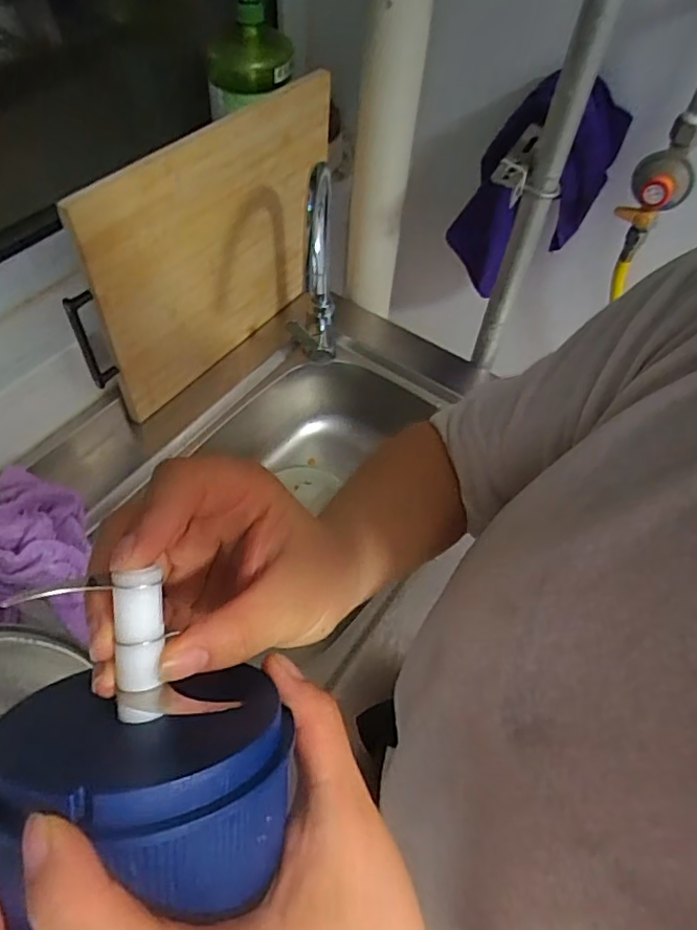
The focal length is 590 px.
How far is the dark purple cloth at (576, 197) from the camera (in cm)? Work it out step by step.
Endpoints: (600, 77), (475, 290)
True size ~ 31.5 cm
Apparent size = sqrt((600 - 475)**2 + (290 - 77)**2) = 247 px
Distance from the camera = focal length * true size / apparent size = 590 * 31.5 / 247 = 75.2 cm
